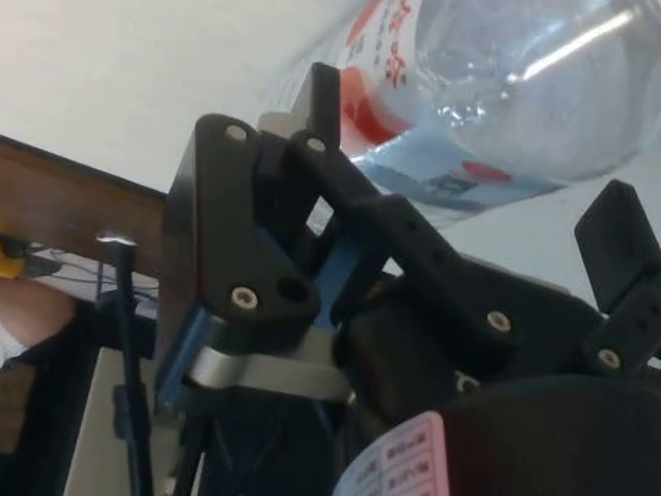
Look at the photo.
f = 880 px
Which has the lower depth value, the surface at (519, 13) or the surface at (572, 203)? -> The surface at (519, 13), I think.
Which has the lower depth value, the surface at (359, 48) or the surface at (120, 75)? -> The surface at (359, 48), I think.
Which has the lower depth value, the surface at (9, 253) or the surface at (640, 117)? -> The surface at (640, 117), I think.
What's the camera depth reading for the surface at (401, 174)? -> It's roughly 23.9 cm from the lens.
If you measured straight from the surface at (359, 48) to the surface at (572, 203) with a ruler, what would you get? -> Approximately 20.3 cm.
